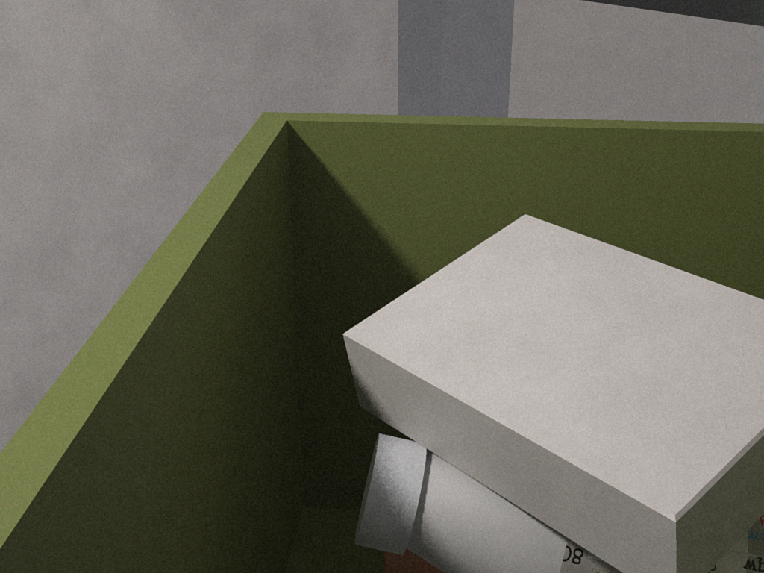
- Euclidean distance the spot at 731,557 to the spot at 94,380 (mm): 162
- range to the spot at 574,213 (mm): 349
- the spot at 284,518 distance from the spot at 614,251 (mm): 170
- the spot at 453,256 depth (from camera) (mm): 360
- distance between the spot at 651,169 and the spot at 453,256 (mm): 76
